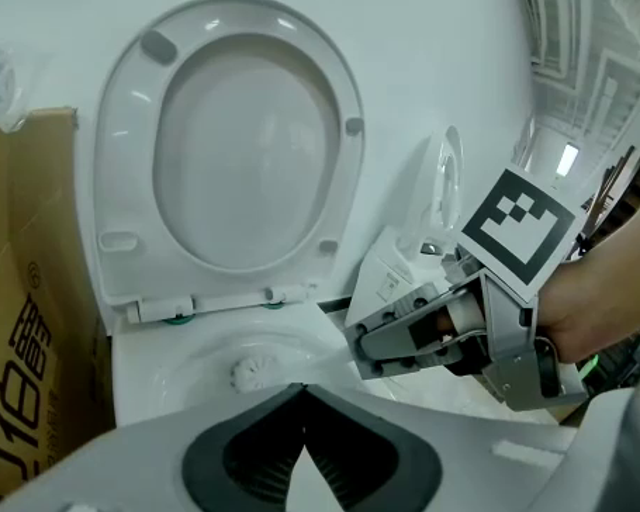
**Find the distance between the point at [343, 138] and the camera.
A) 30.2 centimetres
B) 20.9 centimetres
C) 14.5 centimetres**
A)

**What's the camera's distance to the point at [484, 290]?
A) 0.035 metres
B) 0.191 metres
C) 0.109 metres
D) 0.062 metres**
C)

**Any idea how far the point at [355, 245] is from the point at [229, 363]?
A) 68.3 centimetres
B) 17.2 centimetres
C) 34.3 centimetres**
A)

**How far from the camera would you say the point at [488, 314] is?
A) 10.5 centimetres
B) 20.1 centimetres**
A)

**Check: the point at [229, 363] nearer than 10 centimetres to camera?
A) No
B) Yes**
A)

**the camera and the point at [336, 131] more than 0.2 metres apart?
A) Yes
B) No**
A)

